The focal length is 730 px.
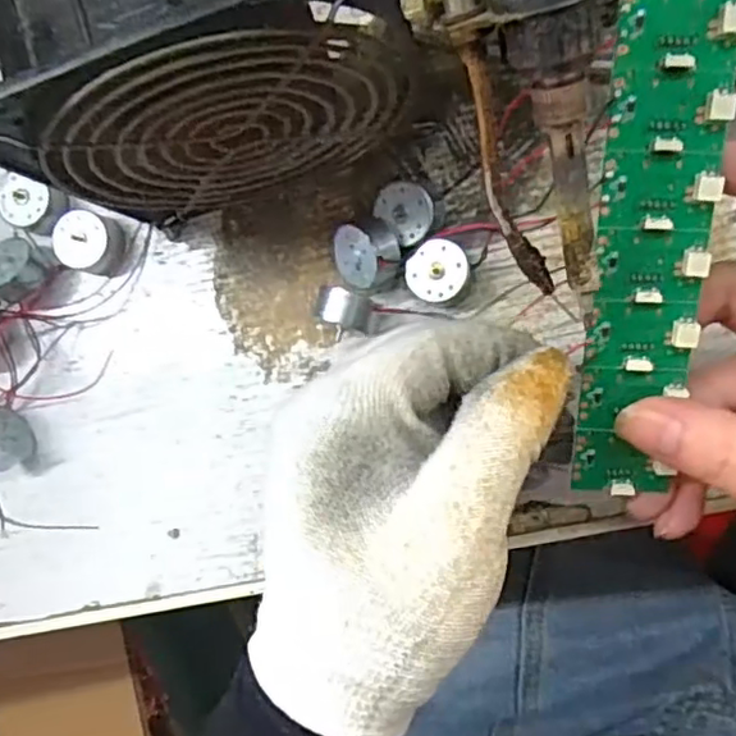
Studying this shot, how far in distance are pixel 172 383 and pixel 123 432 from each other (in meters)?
0.029

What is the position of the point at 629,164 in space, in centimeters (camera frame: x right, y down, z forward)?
(7.0, -5.4, 19.4)

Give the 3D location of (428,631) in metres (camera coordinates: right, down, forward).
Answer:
(0.016, 0.068, 0.185)

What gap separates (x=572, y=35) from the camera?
0.502 ft

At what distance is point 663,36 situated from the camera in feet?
0.604

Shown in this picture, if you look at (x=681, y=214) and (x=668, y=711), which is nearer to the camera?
(x=681, y=214)

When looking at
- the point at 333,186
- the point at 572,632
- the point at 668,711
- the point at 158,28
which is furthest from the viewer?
the point at 572,632

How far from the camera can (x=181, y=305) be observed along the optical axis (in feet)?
0.997

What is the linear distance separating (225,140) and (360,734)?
0.588 feet

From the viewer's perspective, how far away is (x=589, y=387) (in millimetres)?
212

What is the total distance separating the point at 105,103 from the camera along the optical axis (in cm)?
19.7

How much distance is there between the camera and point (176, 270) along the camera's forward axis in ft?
1.004

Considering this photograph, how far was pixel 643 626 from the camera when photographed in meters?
0.385

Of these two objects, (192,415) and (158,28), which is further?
(192,415)

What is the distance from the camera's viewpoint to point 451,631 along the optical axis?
0.188m

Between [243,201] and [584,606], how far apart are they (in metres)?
0.271

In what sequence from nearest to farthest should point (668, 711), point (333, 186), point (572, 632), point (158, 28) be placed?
point (158, 28) < point (333, 186) < point (668, 711) < point (572, 632)

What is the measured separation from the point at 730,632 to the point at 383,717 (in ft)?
0.891

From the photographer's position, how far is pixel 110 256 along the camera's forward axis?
0.307m

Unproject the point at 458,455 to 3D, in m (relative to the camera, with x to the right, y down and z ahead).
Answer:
(0.024, 0.023, 0.187)

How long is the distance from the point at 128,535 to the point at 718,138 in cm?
25.8

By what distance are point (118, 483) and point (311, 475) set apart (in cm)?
14.8

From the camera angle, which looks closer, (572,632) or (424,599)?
(424,599)
